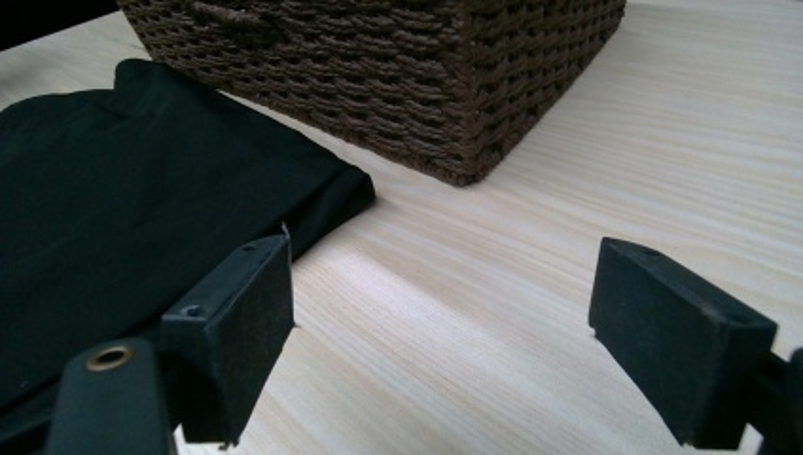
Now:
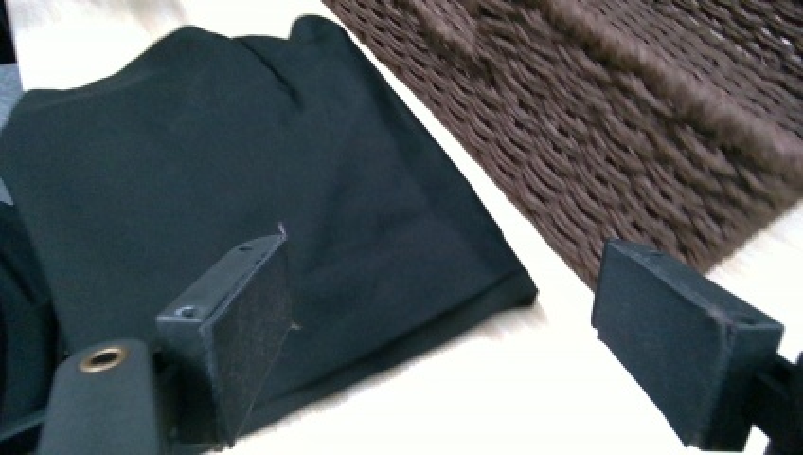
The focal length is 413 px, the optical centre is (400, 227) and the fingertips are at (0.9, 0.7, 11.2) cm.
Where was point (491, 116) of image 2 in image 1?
[298, 70]
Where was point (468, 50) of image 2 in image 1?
[256, 20]
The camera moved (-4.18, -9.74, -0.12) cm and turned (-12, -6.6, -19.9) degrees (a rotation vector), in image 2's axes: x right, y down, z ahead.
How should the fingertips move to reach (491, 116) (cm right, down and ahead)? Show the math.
In image 1: (298, 70)
Lens distortion: small
Without the rotation = (298, 70) rotated by (12, 6.6, 19.9) degrees = (419, -55)
Disparity in y = -55 - 116 = -171 px
Pixels from centre = -55 - 227 = -282 px
Depth = (focal length * move down - pixels from centre * move ahead) / disparity = (413 * (-9.74) - (-282) * (-0.12)) / (-171) = (-4022.62 - 33.84) / (-171) = -4056.46 / (-171) = 23.7 cm
Right of the camera = (x - centre x) * depth / focal length = (491 - 400) * 23.7 / 413 = 5.2 cm
Down from the camera = (y - centre y) * depth / focal length = (116 - 227) * 23.7 / 413 = -6.4 cm
From the fingertips = (right, down, depth) - fingertips = (5.2, -6.4, 23.7) - (0.9, 0.7, 11.2) = (4.3, -7.1, 12.5) cm
Is that point where the fingertips would close? no
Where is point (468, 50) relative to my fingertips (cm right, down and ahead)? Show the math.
In image 1: (256, 20)
Lens distortion: small
Without the rotation = (256, 20) rotated by (12, 6.6, 19.9) degrees = (393, -130)
Disparity in y = -130 - 50 = -180 px
Pixels from centre = -130 - 227 = -357 px
Depth = (focal length * move down - pixels from centre * move ahead) / disparity = (413 * (-9.74) - (-357) * (-0.12)) / (-180) = (-4022.62 - 42.84) / (-180) = -4065.46 / (-180) = 22.6 cm
Right of the camera = (x - centre x) * depth / focal length = (468 - 400) * 22.6 / 413 = 3.7 cm
Down from the camera = (y - centre y) * depth / focal length = (50 - 227) * 22.6 / 413 = -9.7 cm
From the fingertips = (right, down, depth) - fingertips = (3.7, -9.7, 22.6) - (0.9, 0.7, 11.2) = (2.8, -10.4, 11.4) cm
Is that point where the fingertips would close? no
